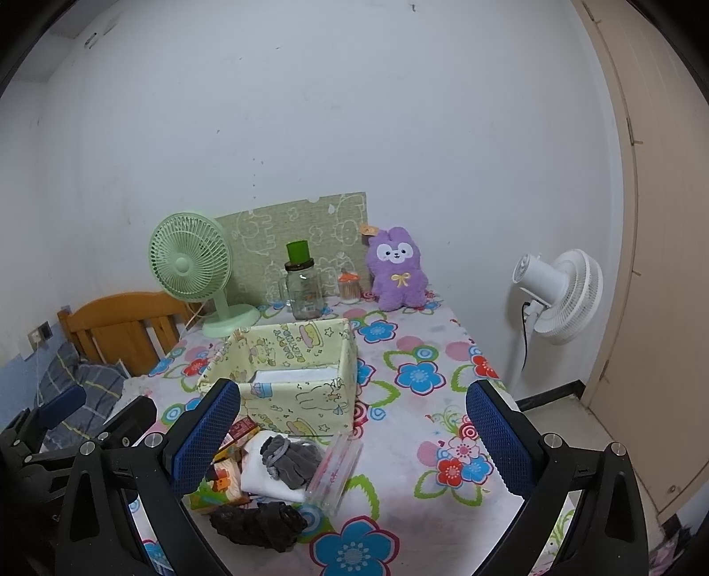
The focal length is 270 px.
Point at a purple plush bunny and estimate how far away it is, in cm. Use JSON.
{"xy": [392, 254], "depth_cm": 65.6}
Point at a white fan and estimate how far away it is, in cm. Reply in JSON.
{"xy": [565, 289], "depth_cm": 58.1}
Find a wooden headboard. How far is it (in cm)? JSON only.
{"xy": [136, 309], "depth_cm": 75.8}
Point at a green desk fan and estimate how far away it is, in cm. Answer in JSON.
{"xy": [188, 253], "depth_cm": 50.1}
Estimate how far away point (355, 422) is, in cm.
35.0
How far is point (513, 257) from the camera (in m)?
0.760
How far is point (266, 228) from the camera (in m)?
0.717
